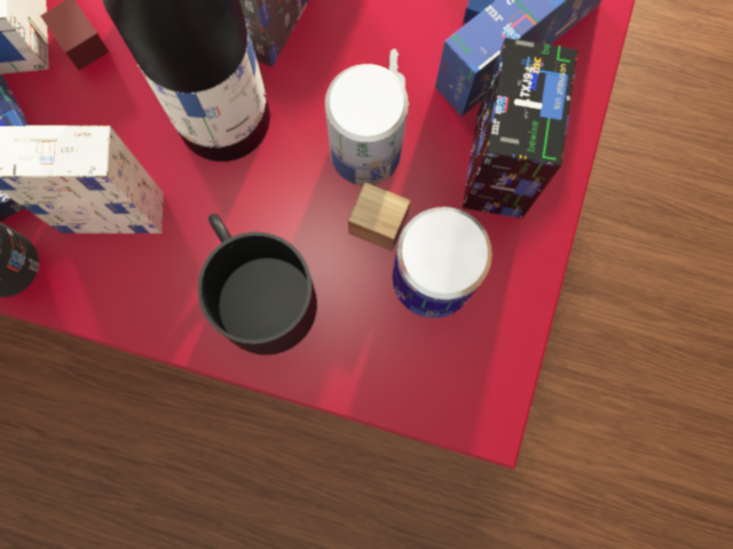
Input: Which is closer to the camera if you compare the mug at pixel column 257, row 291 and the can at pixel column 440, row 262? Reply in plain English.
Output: Weighing the mug at pixel column 257, row 291 against the can at pixel column 440, row 262 for camera distance, the nearer is the can.
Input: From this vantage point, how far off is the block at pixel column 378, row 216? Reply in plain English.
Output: The range from the camera to the block at pixel column 378, row 216 is 0.708 m.
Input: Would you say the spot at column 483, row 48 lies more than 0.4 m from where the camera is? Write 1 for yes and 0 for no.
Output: 1
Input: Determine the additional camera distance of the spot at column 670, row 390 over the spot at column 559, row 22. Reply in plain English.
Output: Behind the spot at column 559, row 22, at a greater camera distance, sits the spot at column 670, row 390, by 0.710 m.
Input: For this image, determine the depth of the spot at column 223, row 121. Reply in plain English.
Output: Relative to the camera, the spot at column 223, row 121 sits at a depth of 0.676 m.
